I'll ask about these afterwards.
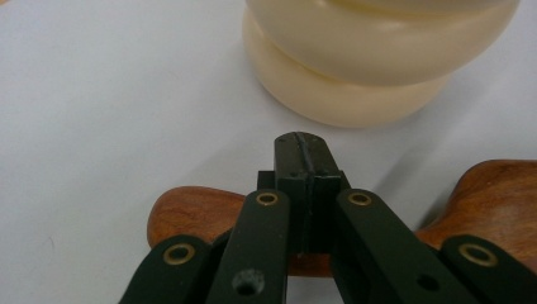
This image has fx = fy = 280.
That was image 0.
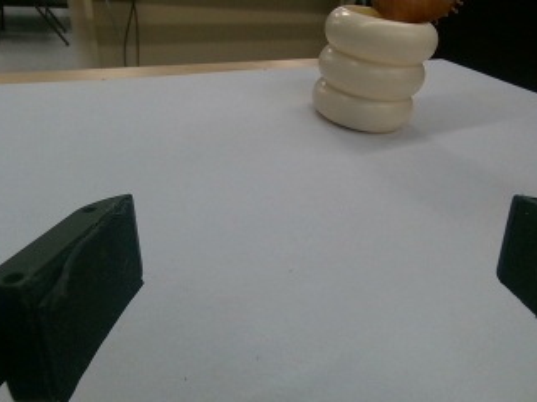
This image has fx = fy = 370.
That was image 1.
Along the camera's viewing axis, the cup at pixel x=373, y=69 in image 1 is 31.8 centimeters out.
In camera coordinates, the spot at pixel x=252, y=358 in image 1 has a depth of 15.4 centimeters.
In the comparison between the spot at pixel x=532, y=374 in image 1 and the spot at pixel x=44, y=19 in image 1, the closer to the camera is the spot at pixel x=532, y=374 in image 1.
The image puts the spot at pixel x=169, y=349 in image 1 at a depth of 15.4 centimeters.
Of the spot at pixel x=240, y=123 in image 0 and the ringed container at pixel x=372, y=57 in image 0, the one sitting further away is the spot at pixel x=240, y=123 in image 0.
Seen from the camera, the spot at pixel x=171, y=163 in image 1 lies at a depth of 27.0 centimeters.
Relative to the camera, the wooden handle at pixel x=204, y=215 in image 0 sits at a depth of 9.0 centimeters.
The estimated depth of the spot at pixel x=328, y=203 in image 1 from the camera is 25.1 centimeters.
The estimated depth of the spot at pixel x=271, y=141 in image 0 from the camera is 13.6 centimeters.
